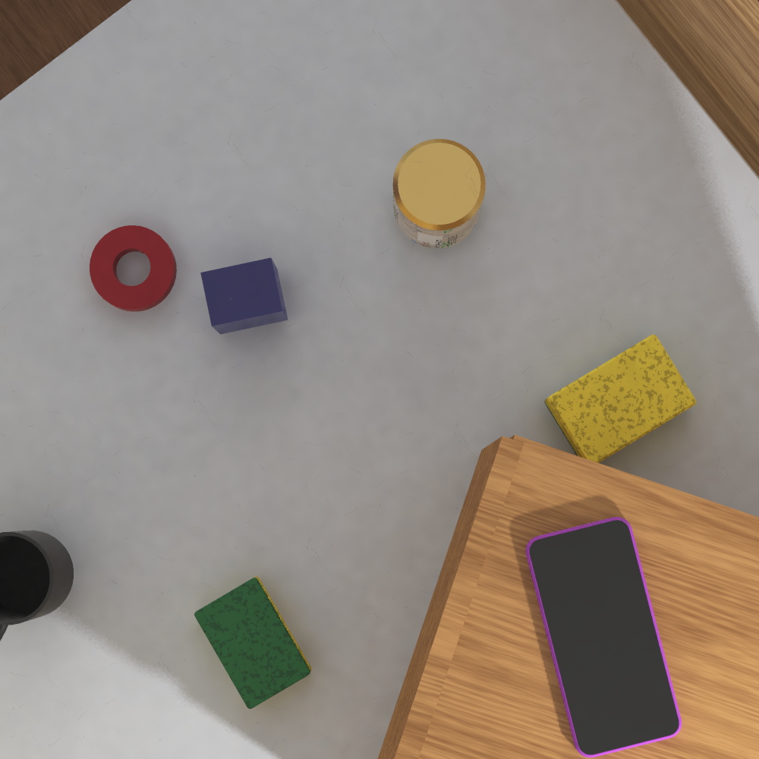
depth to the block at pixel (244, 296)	1.47 metres
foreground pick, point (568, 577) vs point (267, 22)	point (568, 577)
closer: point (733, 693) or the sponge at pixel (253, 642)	point (733, 693)
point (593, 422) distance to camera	1.49 metres
